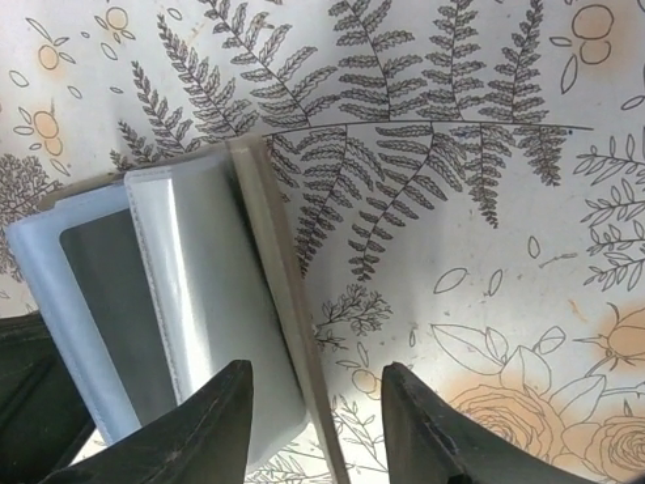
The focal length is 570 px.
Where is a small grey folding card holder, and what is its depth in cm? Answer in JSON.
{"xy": [157, 262], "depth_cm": 15.2}
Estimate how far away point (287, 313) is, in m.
0.17
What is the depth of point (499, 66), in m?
0.14
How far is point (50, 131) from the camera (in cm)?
20.8
